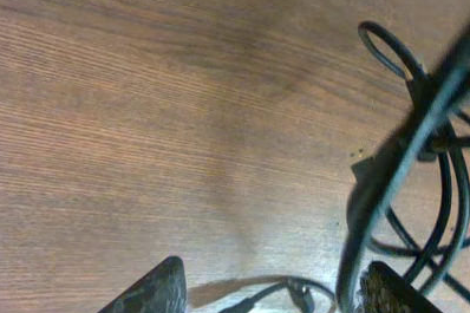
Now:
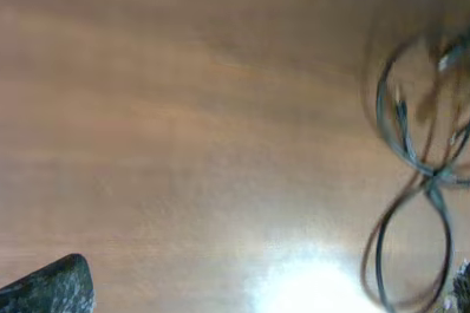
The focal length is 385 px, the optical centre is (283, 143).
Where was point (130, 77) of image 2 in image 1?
[65, 86]
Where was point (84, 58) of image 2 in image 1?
[5, 58]
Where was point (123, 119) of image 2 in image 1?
[52, 137]
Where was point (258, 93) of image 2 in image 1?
[225, 114]
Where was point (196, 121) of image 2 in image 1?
[146, 143]
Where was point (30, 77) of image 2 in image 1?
out of view
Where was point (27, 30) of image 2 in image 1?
out of view
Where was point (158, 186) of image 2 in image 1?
[93, 218]
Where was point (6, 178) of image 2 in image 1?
out of view
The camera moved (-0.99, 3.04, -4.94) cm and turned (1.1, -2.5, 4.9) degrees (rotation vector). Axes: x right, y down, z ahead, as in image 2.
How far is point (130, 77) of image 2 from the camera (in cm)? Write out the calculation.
Same point in image 1: (65, 86)
Lens distortion: small
Without the rotation = (65, 86) rotated by (-1.1, 2.5, -4.9) degrees = (83, 112)
Disparity in x = 83 - 130 = -47 px
Pixels from centre = 83 - 283 = -200 px
Depth = (focal length * move right - pixels from centre * move ahead) / disparity = (385 * (-0.99) - (-200) * (-4.94)) / (-47) = (-381.15 - 988) / (-47) = -1369.15 / (-47) = 29.1 cm
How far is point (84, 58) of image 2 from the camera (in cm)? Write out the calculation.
Same point in image 1: (5, 58)
Lens distortion: small
Without the rotation = (5, 58) rotated by (-1.1, 2.5, -4.9) degrees = (25, 91)
Disparity in x = 25 - 84 = -59 px
Pixels from centre = 25 - 283 = -258 px
Depth = (focal length * move right - pixels from centre * move ahead) / disparity = (385 * (-0.99) - (-258) * (-4.94)) / (-59) = (-381.15 - 1274.52) / (-59) = -1655.67 / (-59) = 28.1 cm
